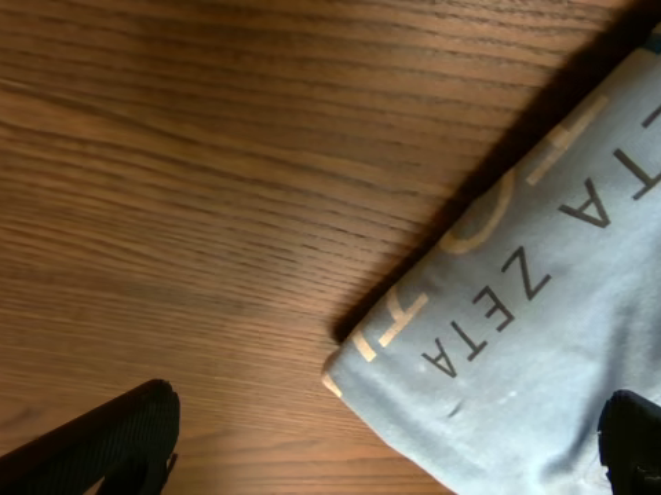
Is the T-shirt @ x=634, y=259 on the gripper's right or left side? Right
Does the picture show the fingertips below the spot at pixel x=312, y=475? No
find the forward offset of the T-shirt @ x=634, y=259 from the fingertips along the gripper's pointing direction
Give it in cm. 5.0 centimeters
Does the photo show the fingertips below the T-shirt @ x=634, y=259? Yes
